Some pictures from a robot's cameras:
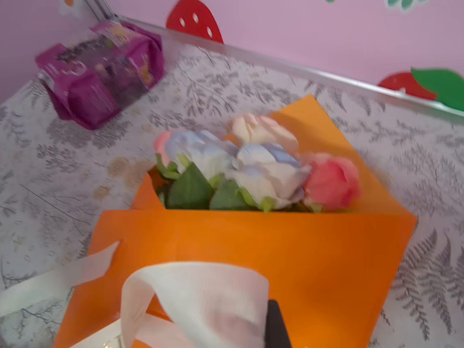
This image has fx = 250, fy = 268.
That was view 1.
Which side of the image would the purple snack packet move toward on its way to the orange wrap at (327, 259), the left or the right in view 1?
right

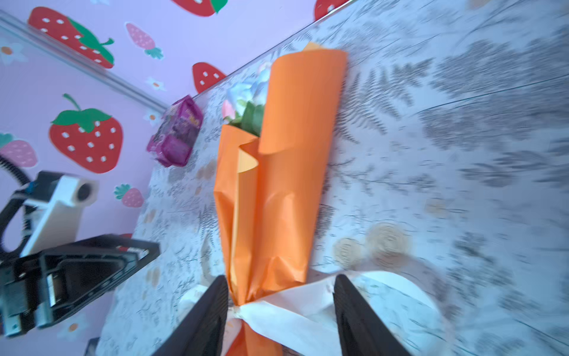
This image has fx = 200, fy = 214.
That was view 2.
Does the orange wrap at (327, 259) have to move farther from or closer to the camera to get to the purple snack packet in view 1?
farther

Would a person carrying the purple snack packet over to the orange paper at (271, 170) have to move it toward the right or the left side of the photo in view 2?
right

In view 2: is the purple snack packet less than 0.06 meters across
no

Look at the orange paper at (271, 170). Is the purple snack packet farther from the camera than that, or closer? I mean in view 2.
farther

